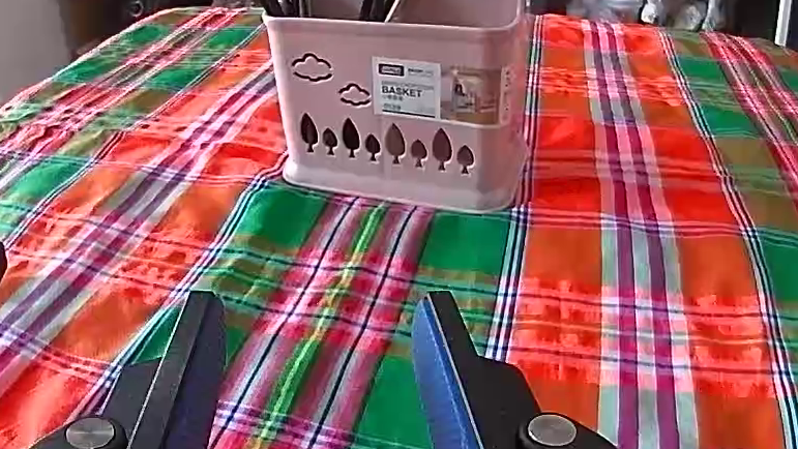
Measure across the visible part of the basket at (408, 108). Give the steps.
Real size ≈ 14.7 cm
Edges: (273, 68), (523, 76)
Size in the image = √((523 − 273)² + (76 − 68)²) = 250 px
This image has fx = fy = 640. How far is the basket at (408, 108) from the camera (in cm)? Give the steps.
Distance from the camera = focal length × real size ÷ size in the image = 640 × 14.7 ÷ 250 = 37.6 cm
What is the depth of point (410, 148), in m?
0.368
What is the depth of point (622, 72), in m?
0.527
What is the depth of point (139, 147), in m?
0.468
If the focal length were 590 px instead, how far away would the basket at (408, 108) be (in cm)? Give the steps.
Distance from the camera = focal length × real size ÷ size in the image = 590 × 14.7 ÷ 250 = 34.7 cm
